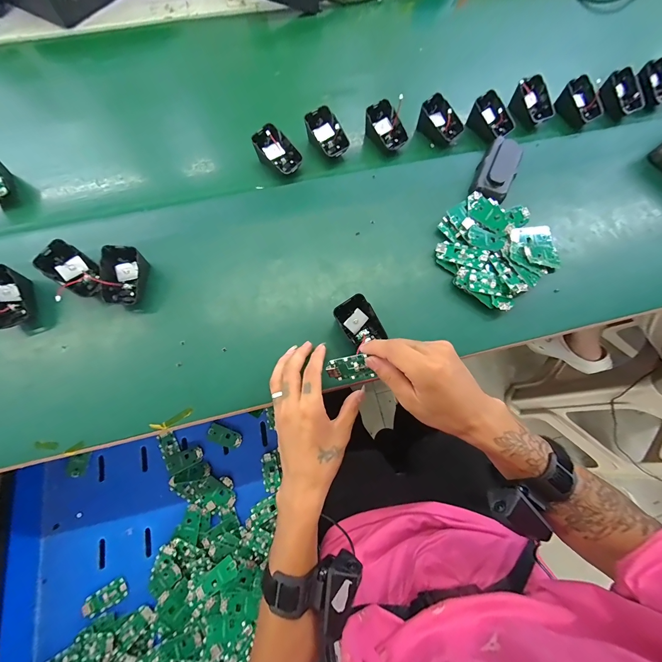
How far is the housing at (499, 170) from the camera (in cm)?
43.2
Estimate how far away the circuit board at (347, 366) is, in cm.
32.6
